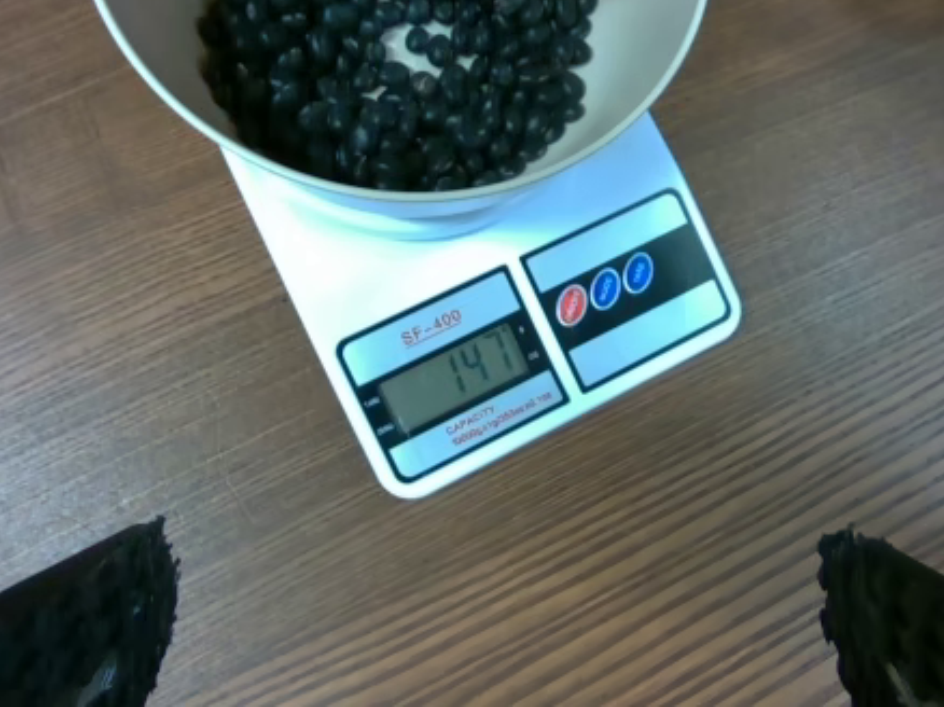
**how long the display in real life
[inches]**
2.0

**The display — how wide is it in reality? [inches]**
0.7

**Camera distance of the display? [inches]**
10.0

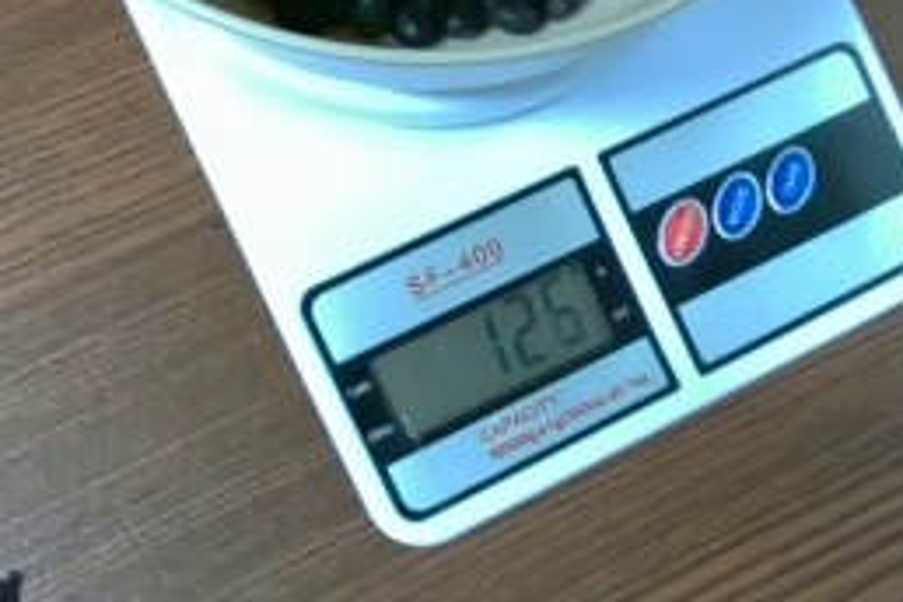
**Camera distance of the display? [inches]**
10.1

